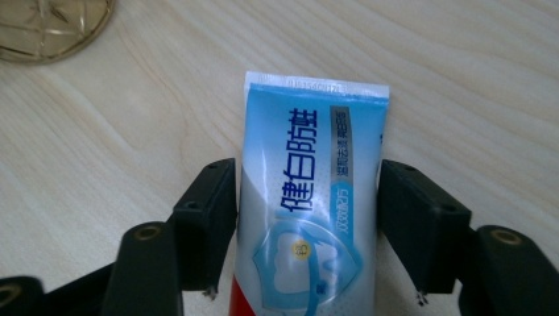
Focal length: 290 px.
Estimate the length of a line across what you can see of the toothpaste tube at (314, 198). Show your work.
Physical span ≈ 4.0 cm
Opposite edges: (241, 194), (374, 203)
Apparent span = √((374 − 241)² + (203 − 194)²) = 133 px
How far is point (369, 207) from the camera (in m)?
0.085
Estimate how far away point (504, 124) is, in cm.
11.8
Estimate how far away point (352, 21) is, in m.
0.136
